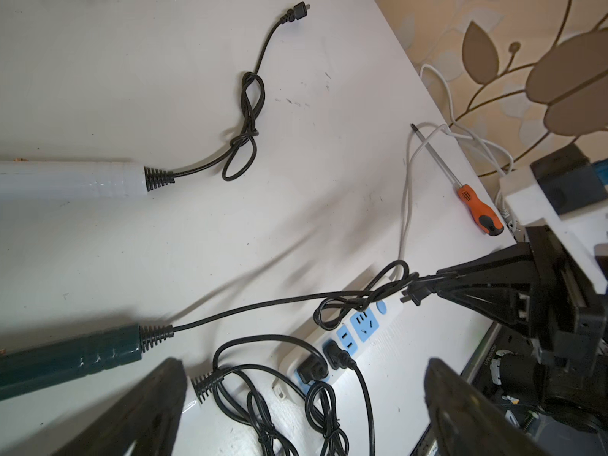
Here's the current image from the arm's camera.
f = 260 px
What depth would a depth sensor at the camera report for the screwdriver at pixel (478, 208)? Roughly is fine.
48 centimetres
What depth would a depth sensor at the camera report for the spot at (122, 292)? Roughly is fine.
26 centimetres
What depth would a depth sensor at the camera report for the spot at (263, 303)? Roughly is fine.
31 centimetres
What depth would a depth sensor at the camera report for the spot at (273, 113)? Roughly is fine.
38 centimetres
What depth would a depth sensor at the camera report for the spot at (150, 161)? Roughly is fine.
29 centimetres
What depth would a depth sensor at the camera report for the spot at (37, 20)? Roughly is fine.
28 centimetres
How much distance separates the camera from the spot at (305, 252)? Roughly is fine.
35 centimetres
